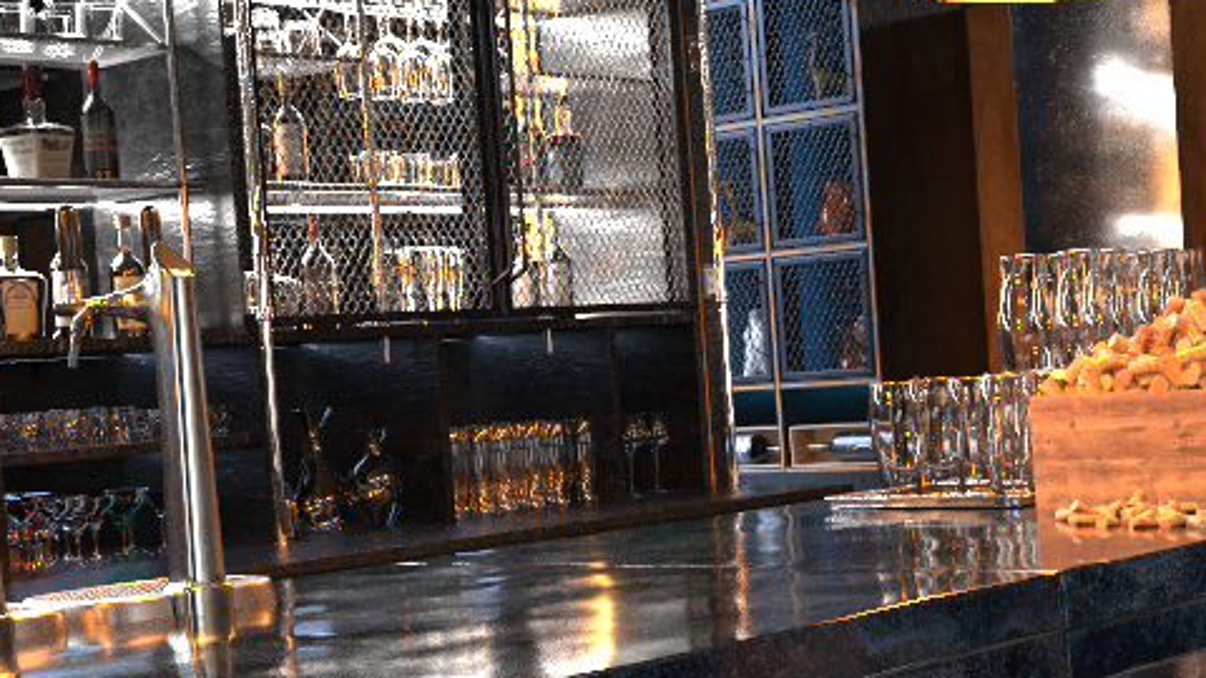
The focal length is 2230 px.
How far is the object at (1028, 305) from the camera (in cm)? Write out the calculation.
Edges: (1021, 252), (1026, 372)
Real size ≈ 21.6 cm
Size in pixels = √((1026 − 1021)² + (372 − 252)²) = 120 px
Depth = focal length × real size / size in pixels = 2230 × 21.6 / 120 = 401.4 cm
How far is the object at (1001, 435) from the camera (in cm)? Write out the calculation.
Edges: (1005, 373), (1002, 495)
Real size ≈ 20.4 cm
Size in pixels = √((1005 − 1002)² + (495 − 373)²) = 122 px
Depth = focal length × real size / size in pixels = 2230 × 20.4 / 122 = 372.9 cm
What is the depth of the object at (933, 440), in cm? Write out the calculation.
Edges: (932, 377), (937, 489)
Real size ≈ 19.8 cm
Size in pixels = √((937 − 932)² + (489 − 377)²) = 112 px
Depth = focal length × real size / size in pixels = 2230 × 19.8 / 112 = 394.2 cm
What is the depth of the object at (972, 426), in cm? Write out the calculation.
Edges: (969, 376), (972, 490)
Real size ≈ 19.6 cm
Size in pixels = √((972 − 969)² + (490 − 376)²) = 114 px
Depth = focal length × real size / size in pixels = 2230 × 19.6 / 114 = 383.4 cm
